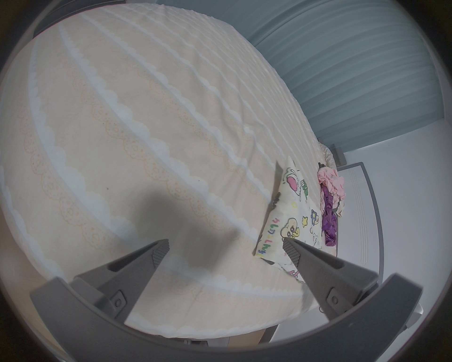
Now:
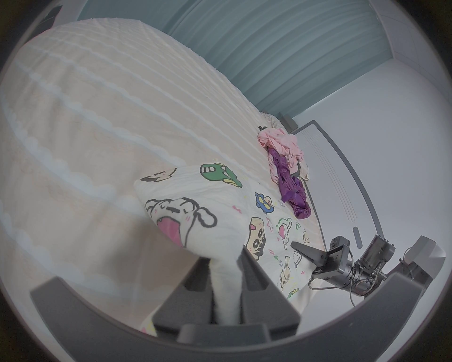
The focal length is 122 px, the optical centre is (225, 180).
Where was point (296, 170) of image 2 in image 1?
[335, 207]
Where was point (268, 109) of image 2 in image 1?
[325, 138]
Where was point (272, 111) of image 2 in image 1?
[327, 141]
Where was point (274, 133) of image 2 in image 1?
[329, 174]
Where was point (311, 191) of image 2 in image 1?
[339, 227]
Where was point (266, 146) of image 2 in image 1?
[321, 183]
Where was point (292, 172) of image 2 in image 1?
[332, 207]
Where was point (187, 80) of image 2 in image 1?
[289, 122]
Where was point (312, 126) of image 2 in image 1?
[359, 167]
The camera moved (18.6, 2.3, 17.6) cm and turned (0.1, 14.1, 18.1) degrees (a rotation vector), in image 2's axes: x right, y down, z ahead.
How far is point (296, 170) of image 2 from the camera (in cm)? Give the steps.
Match in image 1: (335, 207)
Lens distortion: too large to triangulate
Estimated depth: about 63.2 cm
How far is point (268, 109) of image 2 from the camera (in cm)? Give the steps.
Match in image 1: (325, 138)
Lens distortion: too large to triangulate
Estimated depth: about 138.7 cm
